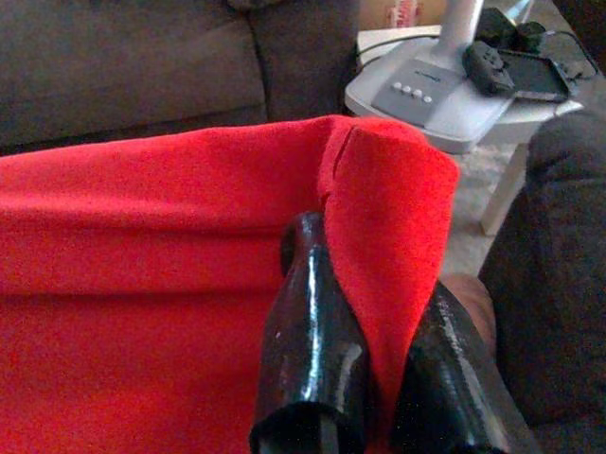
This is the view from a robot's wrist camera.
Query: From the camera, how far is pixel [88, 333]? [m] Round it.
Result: 0.11 m, roughly.
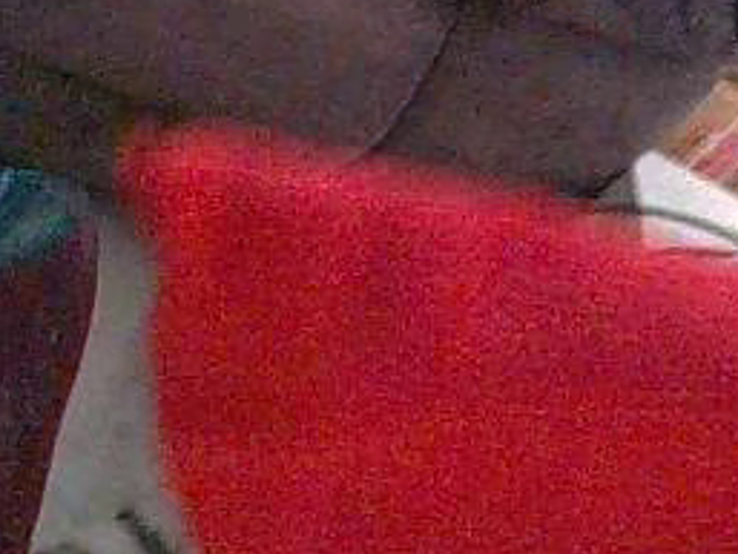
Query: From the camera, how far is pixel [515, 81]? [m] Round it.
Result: 0.85 m, roughly.
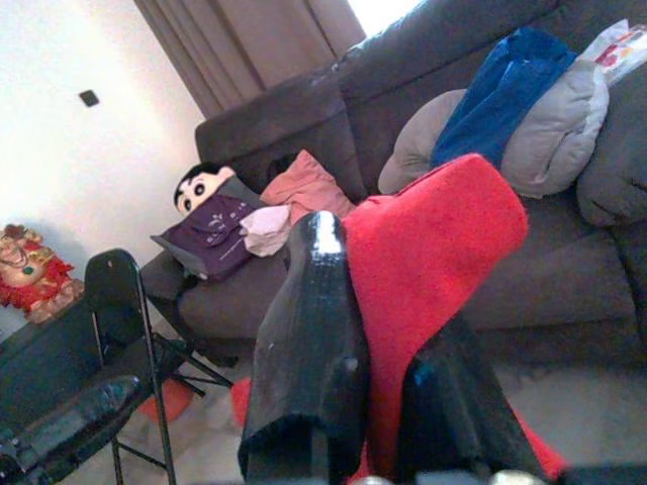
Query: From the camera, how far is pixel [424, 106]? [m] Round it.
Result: 0.87 m, roughly.
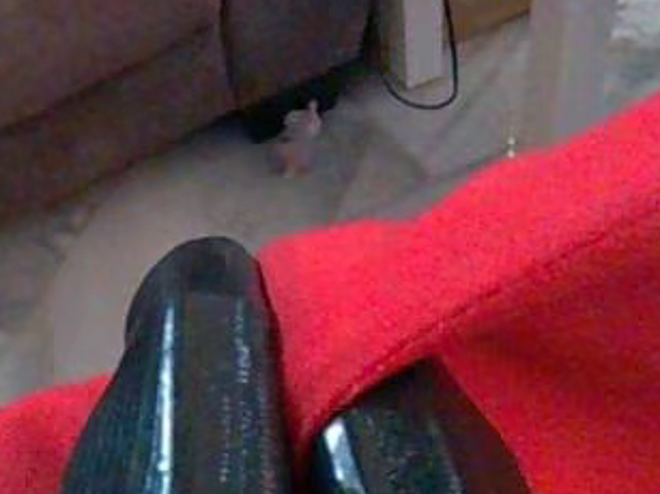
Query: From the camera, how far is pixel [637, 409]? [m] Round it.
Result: 0.09 m, roughly.
